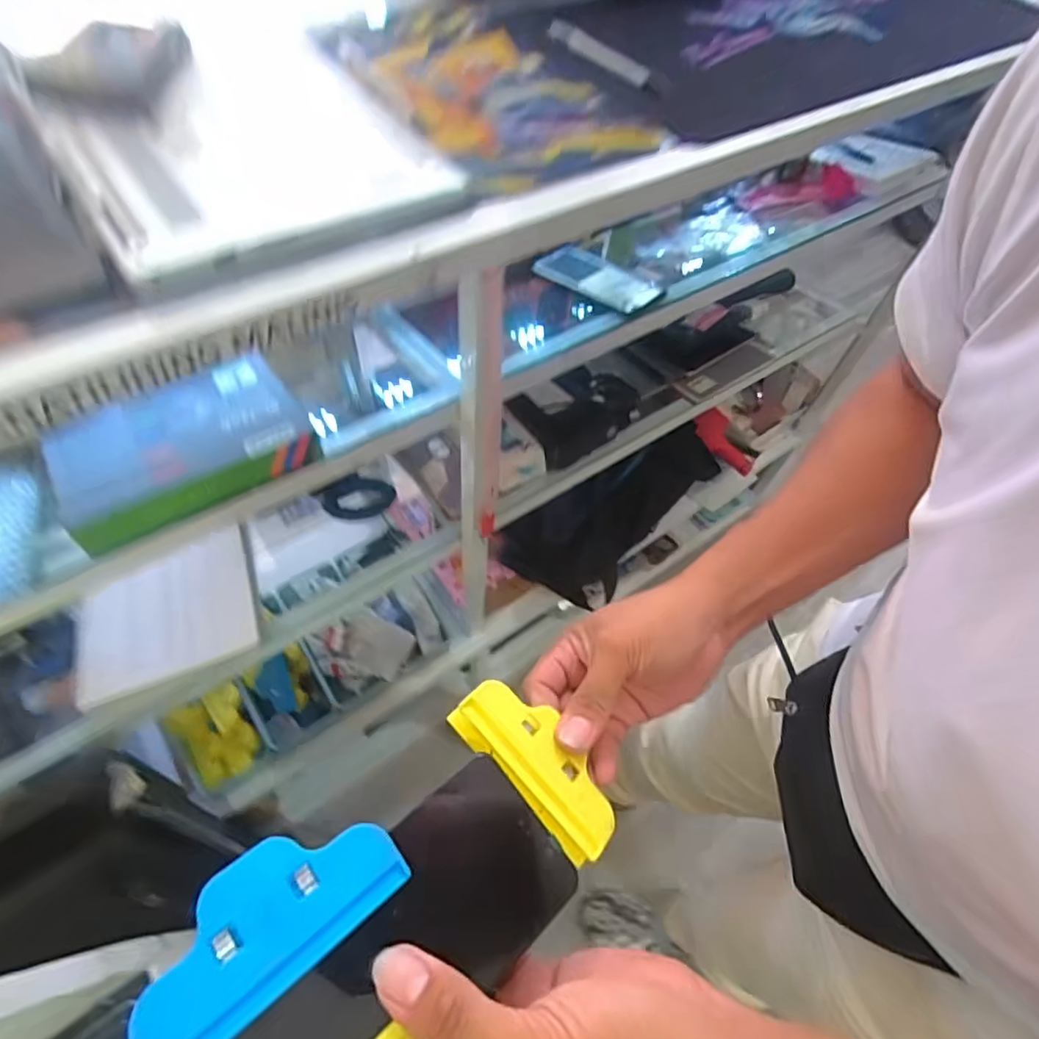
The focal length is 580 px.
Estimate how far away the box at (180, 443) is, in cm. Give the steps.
Endpoints: (56, 509), (301, 404)
Actual size: about 22.4 cm
Size in the image = sqrt((301 - 56)^2 + (509 - 404)^2) = 267 px
Distance = focal length * actual size / size in the image = 580 * 22.4 / 267 = 48.7 cm
